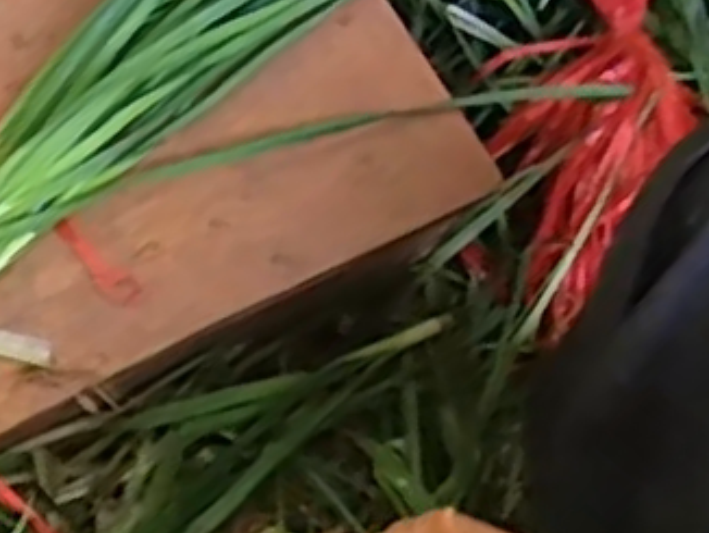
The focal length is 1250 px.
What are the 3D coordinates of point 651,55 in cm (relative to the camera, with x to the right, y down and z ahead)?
(18.9, -13.6, 83.0)

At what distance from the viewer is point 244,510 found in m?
0.69

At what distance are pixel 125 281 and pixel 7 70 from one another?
14.0cm

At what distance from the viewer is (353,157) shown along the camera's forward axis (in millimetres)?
675

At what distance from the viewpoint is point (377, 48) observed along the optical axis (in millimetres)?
715

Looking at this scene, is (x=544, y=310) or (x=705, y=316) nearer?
(x=705, y=316)

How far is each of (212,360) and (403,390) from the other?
0.379ft

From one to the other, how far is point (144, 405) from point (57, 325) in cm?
11.6

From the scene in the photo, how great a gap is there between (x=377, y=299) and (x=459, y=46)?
0.19m

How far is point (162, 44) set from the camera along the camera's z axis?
2.152ft

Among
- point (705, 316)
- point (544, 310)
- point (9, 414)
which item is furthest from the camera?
point (544, 310)

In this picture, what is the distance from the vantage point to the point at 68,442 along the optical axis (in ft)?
2.33

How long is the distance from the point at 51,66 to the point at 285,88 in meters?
0.13

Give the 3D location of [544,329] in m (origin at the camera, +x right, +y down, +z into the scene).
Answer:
(0.122, 0.041, 0.834)

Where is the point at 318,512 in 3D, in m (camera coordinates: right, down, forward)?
(-0.020, 0.134, 0.681)

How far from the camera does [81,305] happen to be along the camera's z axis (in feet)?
2.06

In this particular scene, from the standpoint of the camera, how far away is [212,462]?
702mm

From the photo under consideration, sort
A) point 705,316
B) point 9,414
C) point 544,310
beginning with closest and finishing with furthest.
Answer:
1. point 705,316
2. point 9,414
3. point 544,310

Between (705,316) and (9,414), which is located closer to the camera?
(705,316)

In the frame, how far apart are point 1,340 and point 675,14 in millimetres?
502

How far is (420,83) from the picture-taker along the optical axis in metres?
0.70

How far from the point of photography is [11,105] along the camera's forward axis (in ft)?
2.13

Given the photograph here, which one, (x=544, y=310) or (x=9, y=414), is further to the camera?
(x=544, y=310)
